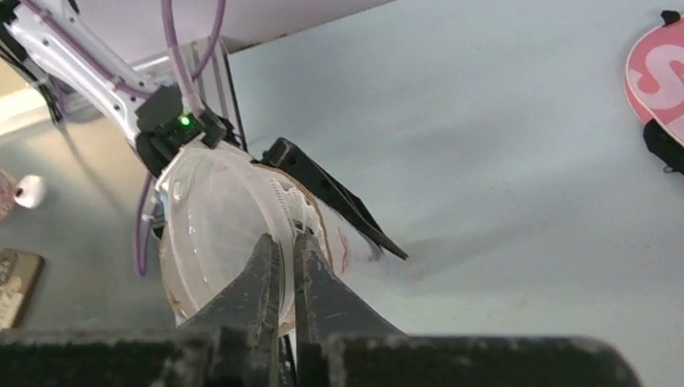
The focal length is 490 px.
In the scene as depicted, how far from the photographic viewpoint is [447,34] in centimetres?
75.2

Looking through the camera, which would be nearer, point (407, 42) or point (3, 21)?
point (3, 21)

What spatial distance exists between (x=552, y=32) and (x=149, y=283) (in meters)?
0.664

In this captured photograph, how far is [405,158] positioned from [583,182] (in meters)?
0.215

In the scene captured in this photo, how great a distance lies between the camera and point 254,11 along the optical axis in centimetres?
79.0

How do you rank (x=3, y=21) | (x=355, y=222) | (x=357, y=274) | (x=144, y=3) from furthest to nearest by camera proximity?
(x=144, y=3) > (x=357, y=274) > (x=3, y=21) > (x=355, y=222)

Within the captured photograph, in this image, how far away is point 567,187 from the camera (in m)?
0.628

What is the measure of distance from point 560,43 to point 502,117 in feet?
0.489

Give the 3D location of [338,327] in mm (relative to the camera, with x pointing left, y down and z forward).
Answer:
(1, 21, 80)

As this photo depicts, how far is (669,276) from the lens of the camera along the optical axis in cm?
57.2

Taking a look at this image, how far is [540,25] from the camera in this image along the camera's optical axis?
0.738 m

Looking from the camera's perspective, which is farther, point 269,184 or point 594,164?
point 594,164

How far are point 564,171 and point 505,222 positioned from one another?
0.333 feet

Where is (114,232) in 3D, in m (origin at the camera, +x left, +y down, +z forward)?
(0.325, 0.056, 0.672)

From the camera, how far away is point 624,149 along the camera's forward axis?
64.1 cm

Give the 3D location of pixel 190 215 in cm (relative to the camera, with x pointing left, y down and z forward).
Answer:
(5.3, 0.8, 16.8)

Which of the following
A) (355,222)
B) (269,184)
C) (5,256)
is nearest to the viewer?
(269,184)

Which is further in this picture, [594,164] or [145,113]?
[594,164]

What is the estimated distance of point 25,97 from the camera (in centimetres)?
80.6

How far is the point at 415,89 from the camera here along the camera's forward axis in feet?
2.353

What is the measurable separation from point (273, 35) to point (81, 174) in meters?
0.396

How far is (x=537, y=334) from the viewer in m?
0.564

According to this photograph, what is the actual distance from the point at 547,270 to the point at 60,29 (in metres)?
0.581
